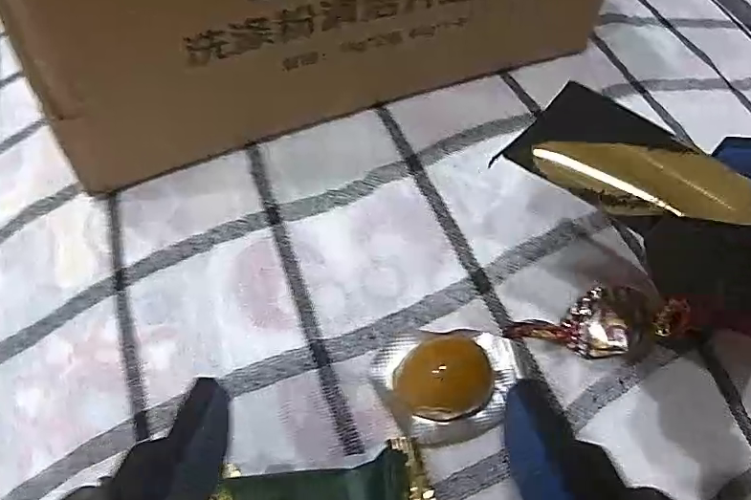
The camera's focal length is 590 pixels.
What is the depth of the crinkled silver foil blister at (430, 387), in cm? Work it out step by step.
Physical size ~ 4.5 cm
Edges: (381, 399), (520, 367)
Apparent size = sqrt((520 - 381)**2 + (399 - 367)**2) = 143 px
Distance = focal length * physical size / apparent size = 590 * 4.5 / 143 = 18.6 cm
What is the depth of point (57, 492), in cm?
15.1
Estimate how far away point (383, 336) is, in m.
0.183
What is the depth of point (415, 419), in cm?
16.8
